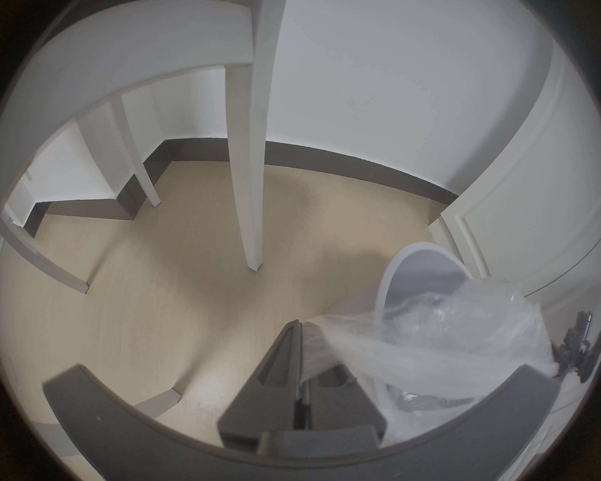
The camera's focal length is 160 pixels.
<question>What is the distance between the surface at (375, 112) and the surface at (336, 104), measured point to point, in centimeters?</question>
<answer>12.8 centimeters.</answer>
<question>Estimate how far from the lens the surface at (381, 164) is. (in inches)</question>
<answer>22.3 inches.</answer>
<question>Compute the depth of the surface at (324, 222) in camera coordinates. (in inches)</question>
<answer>18.6 inches.</answer>
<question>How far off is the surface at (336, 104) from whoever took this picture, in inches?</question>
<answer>15.1 inches.</answer>
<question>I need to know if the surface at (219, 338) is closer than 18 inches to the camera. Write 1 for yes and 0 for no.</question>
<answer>1</answer>
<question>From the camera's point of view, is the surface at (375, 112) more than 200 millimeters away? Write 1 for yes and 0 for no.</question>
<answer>1</answer>
